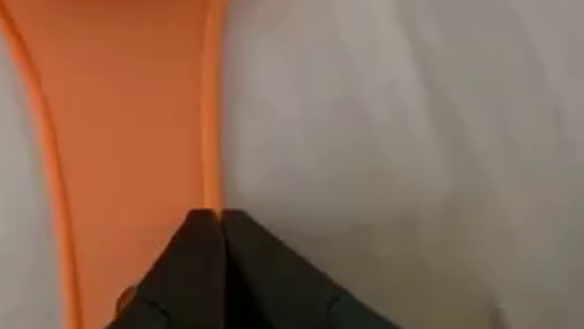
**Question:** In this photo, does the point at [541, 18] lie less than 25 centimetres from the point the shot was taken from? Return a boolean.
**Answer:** True

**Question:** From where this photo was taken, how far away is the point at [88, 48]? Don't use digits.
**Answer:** Eleven centimetres.

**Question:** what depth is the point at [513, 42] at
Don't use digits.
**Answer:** Eleven centimetres.

